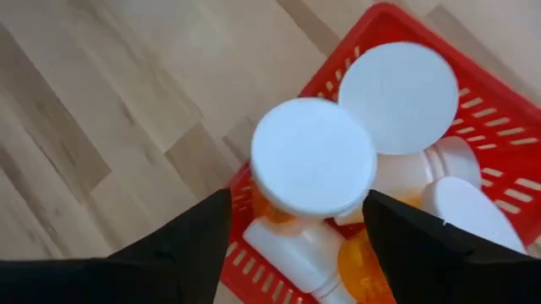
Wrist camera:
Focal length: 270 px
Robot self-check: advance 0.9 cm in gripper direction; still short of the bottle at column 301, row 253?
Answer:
yes
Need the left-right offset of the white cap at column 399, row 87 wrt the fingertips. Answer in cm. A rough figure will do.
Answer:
right: 4 cm
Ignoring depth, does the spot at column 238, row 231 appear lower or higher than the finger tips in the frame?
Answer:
lower
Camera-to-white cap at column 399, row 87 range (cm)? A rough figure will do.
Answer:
around 10 cm
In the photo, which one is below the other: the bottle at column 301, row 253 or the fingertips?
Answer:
the bottle at column 301, row 253
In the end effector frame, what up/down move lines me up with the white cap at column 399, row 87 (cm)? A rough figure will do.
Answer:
up: 4 cm
